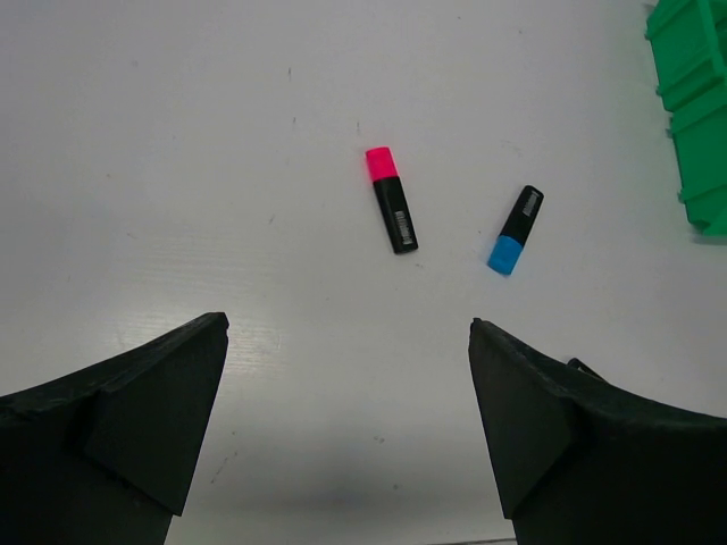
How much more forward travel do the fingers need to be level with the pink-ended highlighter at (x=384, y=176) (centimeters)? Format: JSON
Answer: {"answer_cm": 25.8}
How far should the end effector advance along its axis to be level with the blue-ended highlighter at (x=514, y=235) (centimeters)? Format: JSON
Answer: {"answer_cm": 23.1}
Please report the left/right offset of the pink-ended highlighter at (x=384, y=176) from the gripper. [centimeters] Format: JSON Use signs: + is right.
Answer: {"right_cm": 2.4}
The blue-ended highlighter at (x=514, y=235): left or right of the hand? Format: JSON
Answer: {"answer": "right"}
